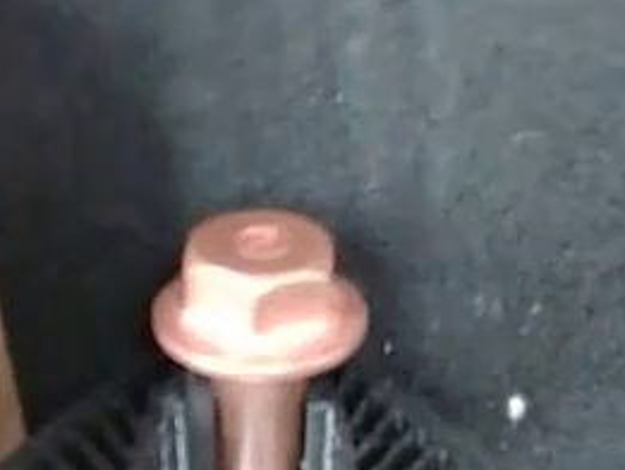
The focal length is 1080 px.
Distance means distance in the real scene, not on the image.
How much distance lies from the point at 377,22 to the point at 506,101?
0.018 metres

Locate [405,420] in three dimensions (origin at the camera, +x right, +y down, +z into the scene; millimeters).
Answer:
(10, 19, 112)

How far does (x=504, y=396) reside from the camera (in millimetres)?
140

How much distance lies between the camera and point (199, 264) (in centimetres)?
11.4

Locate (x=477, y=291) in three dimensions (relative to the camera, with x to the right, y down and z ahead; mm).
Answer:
(21, 7, 134)

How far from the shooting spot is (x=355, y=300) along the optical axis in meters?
0.120

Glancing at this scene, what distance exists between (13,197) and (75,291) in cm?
1.4

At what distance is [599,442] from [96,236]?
0.070 meters

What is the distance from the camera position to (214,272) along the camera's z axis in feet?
0.372

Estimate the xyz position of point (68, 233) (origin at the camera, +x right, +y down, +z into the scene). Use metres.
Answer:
(-0.031, 0.000, 0.139)

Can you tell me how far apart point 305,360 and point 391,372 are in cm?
2.7

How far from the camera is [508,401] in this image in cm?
14.0

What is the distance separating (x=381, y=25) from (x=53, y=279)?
0.055m

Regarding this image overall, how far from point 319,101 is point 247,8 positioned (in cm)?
1.4

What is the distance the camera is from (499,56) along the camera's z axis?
0.122 metres

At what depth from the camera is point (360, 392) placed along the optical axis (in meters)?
0.120

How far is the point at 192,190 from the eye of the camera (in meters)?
0.134

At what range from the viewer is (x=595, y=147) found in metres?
0.124
